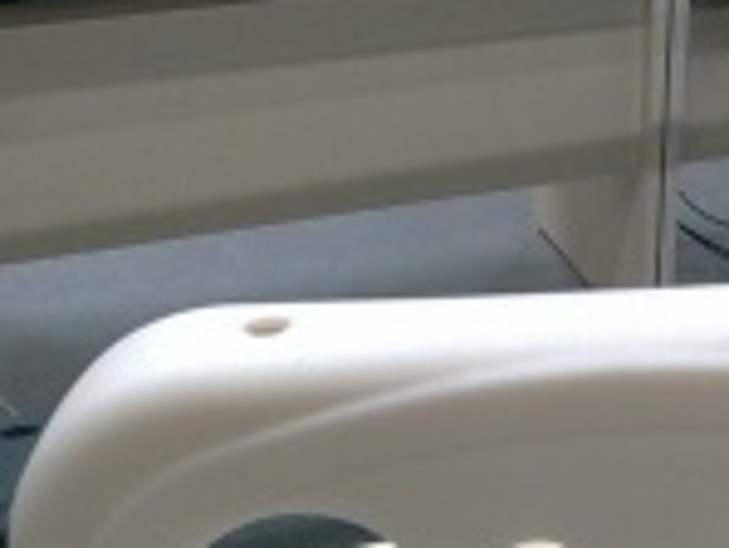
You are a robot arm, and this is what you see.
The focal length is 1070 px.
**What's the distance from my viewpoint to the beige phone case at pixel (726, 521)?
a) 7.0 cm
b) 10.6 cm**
a) 7.0 cm

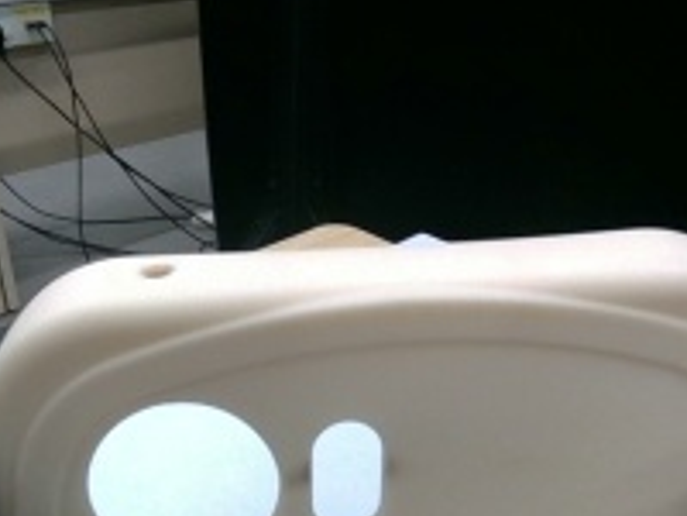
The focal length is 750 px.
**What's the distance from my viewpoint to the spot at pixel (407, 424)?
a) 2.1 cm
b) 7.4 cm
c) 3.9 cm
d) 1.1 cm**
b) 7.4 cm

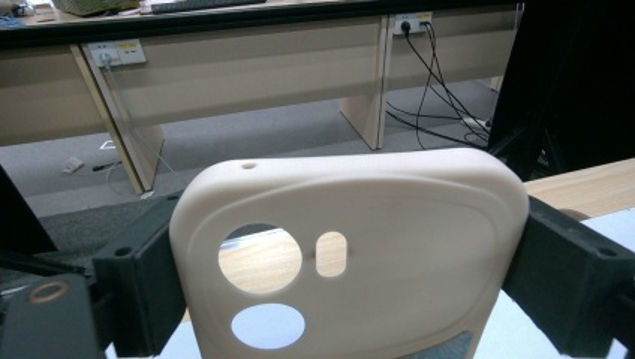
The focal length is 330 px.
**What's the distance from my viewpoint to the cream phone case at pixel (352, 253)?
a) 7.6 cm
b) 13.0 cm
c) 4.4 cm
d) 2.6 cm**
a) 7.6 cm

